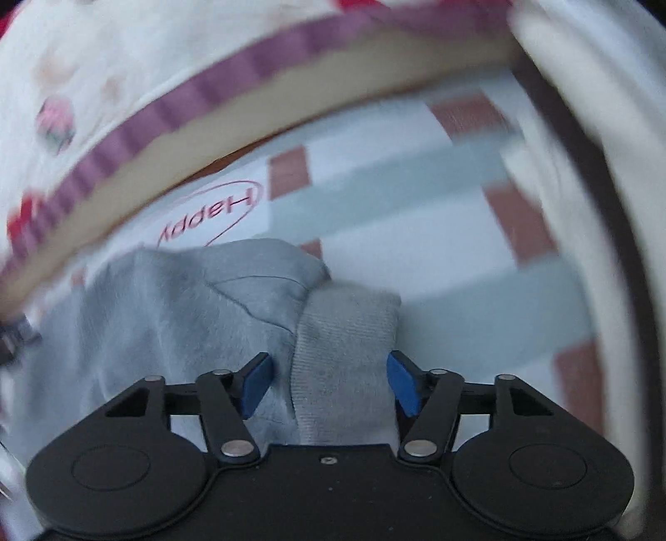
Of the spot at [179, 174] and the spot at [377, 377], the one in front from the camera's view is the spot at [377, 377].
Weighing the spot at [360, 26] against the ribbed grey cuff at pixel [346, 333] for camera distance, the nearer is the ribbed grey cuff at pixel [346, 333].
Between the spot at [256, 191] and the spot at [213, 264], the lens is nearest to the spot at [213, 264].
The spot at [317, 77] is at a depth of 274mm.
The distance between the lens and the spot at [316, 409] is 119mm.
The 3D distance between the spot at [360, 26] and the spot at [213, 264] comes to 273mm.
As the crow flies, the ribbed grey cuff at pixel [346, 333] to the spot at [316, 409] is 36mm.
